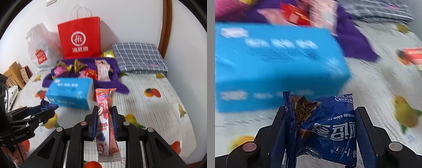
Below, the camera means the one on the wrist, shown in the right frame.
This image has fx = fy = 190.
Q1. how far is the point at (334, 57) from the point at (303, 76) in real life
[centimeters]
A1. 4.8 cm

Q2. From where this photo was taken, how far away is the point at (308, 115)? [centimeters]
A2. 10.9 cm

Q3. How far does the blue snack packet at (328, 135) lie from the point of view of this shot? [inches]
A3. 4.1 in

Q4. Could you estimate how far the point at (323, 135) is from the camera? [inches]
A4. 4.1 in

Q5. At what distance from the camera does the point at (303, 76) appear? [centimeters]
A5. 18.6 cm

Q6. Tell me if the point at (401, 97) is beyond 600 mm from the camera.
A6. no

